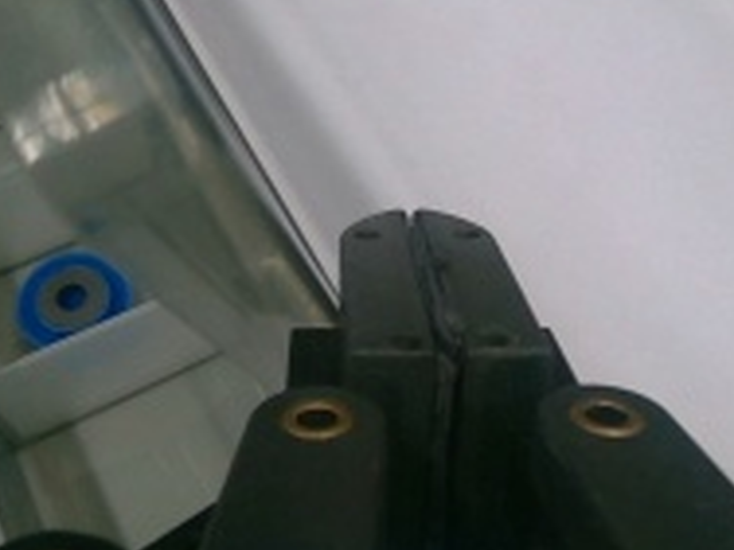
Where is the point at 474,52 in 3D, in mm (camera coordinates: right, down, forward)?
(35, -74, 278)

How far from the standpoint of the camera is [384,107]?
264 millimetres

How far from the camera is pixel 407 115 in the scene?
26.4cm

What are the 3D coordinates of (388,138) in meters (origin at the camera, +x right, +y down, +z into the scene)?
(0.006, -0.042, 0.259)

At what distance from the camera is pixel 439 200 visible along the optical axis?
25.0cm

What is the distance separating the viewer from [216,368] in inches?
8.65

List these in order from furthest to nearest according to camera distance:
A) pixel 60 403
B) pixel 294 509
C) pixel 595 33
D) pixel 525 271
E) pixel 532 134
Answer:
pixel 595 33 → pixel 532 134 → pixel 525 271 → pixel 60 403 → pixel 294 509

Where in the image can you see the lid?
(99, 87)

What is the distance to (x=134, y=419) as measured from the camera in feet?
0.70

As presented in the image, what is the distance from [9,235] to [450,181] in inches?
4.90

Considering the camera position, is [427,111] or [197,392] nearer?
[197,392]

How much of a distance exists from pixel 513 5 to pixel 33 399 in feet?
0.66

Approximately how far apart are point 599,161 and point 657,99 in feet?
0.11

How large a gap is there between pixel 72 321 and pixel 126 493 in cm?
4.5

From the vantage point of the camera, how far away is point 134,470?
0.21 m

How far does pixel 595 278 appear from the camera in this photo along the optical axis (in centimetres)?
24.3

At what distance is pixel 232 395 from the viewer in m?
0.22

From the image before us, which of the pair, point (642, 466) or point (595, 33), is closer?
point (642, 466)
